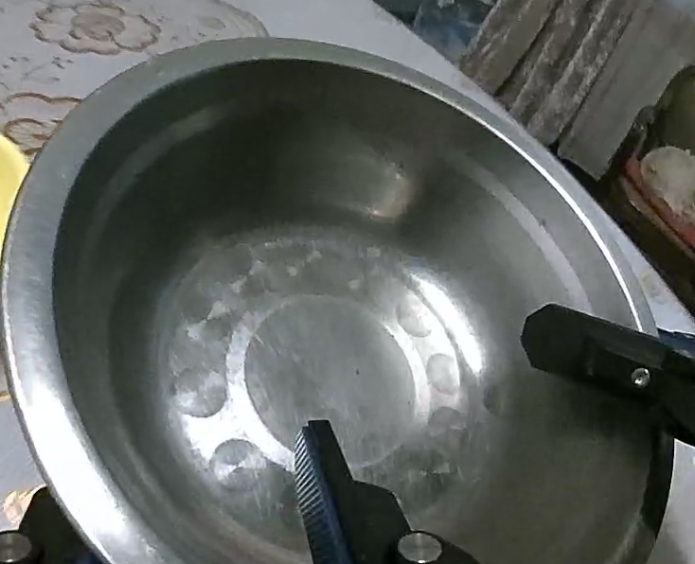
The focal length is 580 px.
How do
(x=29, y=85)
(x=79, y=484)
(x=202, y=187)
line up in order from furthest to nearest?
(x=29, y=85) → (x=202, y=187) → (x=79, y=484)

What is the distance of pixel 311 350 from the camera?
0.565 ft

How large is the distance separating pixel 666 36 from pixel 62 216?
2413 mm

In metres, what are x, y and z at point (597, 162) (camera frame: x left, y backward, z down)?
(-1.061, -2.230, -0.479)

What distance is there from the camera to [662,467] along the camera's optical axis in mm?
139

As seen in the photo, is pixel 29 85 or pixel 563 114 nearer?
pixel 29 85

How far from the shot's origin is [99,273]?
128 mm

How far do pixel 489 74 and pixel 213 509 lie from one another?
8.120ft

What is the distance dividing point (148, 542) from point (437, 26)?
2.69m

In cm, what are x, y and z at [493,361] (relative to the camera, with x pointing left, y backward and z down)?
(-5.0, -19.1, 2.6)

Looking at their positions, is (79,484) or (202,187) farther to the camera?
(202,187)

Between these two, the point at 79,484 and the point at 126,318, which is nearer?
the point at 79,484

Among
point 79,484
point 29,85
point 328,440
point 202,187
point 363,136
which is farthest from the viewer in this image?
point 29,85

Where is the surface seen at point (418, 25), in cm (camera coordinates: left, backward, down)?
(-37.2, -247.5, -115.7)

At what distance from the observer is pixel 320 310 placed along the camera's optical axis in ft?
0.59

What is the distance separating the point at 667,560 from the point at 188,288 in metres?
0.27

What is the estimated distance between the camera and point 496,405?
0.18 metres

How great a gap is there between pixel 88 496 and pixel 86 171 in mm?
72

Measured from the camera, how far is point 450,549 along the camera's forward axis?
0.269 ft

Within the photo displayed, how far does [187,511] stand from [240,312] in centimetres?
6.2

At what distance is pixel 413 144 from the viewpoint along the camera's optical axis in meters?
0.19

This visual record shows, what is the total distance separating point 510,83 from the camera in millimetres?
2364

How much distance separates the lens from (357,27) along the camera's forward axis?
509mm
